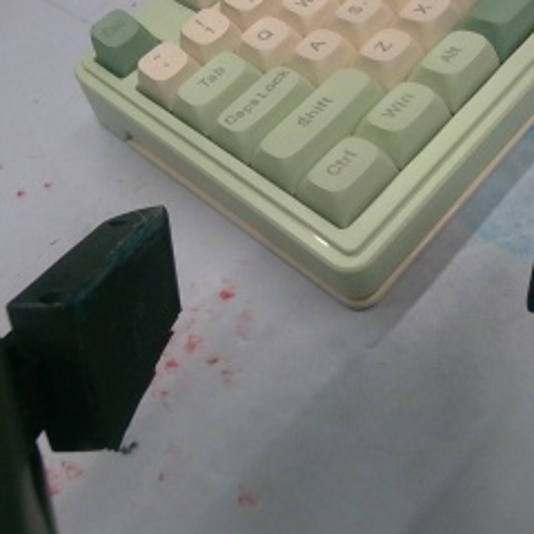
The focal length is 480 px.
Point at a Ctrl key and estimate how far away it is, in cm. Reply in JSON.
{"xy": [354, 172], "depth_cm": 12.3}
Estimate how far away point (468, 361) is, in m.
0.12
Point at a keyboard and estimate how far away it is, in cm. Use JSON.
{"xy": [330, 112], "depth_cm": 13.3}
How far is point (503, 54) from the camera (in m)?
0.14
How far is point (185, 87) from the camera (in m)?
0.15
